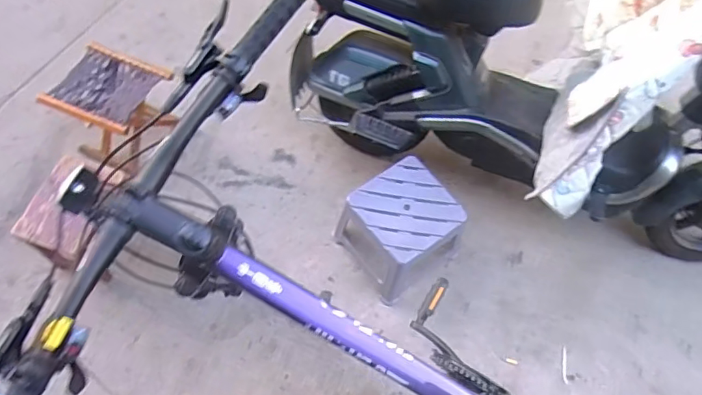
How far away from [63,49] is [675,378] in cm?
208.9

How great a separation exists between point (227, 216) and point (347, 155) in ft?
2.982

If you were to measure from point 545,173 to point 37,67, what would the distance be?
1577 mm

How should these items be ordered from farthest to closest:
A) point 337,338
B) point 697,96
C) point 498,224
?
1. point 498,224
2. point 697,96
3. point 337,338

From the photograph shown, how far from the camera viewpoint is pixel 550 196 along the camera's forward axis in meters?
1.269

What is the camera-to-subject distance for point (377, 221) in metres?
1.303

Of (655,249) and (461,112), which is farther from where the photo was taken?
(655,249)

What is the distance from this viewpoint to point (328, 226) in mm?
1572

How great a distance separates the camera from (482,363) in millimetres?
1379

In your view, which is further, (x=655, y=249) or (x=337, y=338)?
(x=655, y=249)

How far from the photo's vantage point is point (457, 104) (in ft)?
4.338

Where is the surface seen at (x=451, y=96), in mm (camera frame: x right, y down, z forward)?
(262, -264, 1313)

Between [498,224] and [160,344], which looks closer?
[160,344]

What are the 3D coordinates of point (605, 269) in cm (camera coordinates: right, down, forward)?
(74.7, 21.3, 147.8)

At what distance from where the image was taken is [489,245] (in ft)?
5.073

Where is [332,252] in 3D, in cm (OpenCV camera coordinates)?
(-5.6, 16.5, 151.5)

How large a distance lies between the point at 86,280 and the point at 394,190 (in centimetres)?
91.1

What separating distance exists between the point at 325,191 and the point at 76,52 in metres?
0.927

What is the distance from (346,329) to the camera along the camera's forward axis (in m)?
0.670

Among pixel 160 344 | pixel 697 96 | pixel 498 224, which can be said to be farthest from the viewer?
pixel 498 224

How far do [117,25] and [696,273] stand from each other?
1993 mm

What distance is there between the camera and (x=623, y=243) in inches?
58.02

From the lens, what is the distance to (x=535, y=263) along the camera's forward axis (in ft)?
4.962
